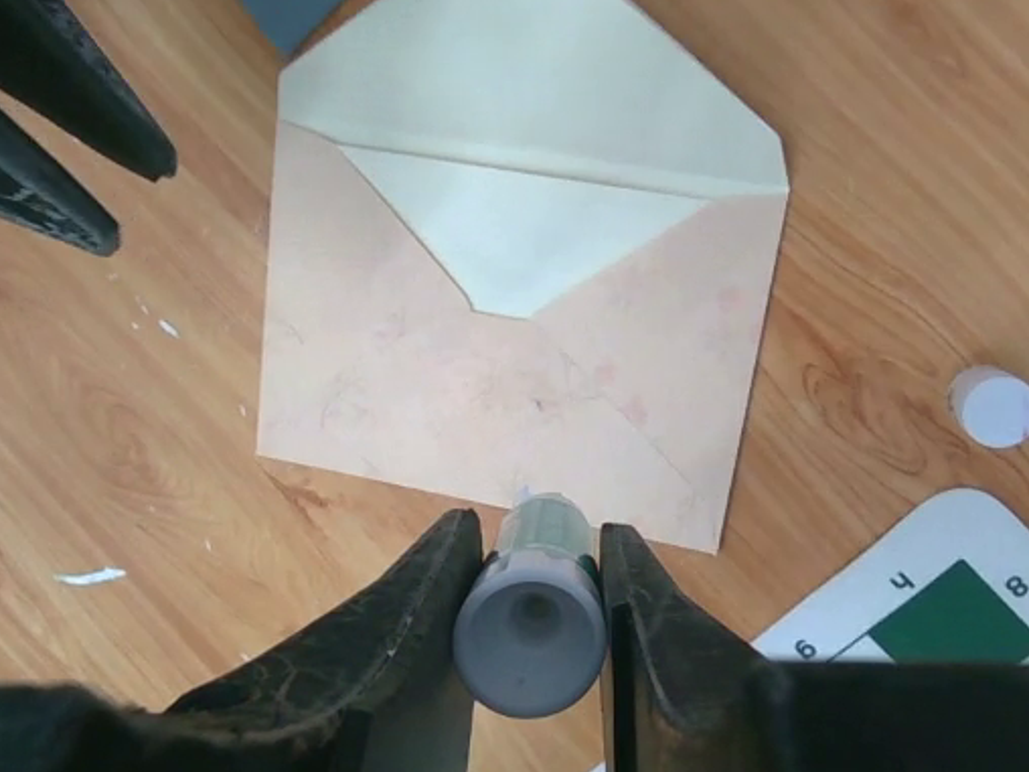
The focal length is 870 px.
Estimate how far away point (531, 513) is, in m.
0.147
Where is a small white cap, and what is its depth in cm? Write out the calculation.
Location: (997, 406)
Edges: (994, 367), (994, 446)
Size in pixels = 446 - 367 = 79 px
Actual size ~ 2.1 cm
Depth = focal length * actual size / size in pixels = 870 * 2.1 / 79 = 23.1 cm
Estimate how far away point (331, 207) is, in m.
0.279
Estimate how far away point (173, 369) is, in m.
0.304
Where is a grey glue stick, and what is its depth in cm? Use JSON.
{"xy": [529, 641], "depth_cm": 11.2}
